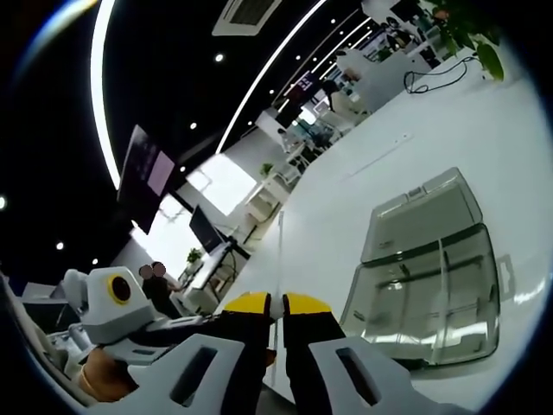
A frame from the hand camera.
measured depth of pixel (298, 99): 2.4 m.
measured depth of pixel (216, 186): 5.2 m.
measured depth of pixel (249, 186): 5.5 m.
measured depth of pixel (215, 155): 5.4 m.
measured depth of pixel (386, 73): 0.7 m.
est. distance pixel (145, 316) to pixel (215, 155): 6.0 m.
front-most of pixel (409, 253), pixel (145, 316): Pixel (145, 316).
